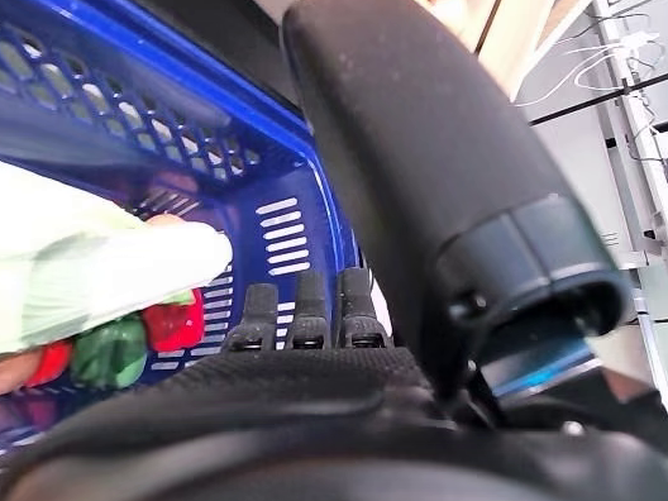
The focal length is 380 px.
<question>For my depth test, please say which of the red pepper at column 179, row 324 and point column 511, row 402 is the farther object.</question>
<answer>the red pepper at column 179, row 324</answer>
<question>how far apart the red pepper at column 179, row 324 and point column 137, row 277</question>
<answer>approx. 3.7 inches</answer>
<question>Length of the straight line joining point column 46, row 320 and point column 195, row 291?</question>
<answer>approx. 5.6 inches</answer>
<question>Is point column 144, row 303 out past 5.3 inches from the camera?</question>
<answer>yes</answer>
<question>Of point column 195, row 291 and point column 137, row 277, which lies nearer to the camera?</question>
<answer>point column 137, row 277</answer>
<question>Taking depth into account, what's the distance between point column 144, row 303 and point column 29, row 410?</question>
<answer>approx. 4.6 inches</answer>
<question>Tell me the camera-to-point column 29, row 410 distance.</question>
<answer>approx. 12.4 inches</answer>
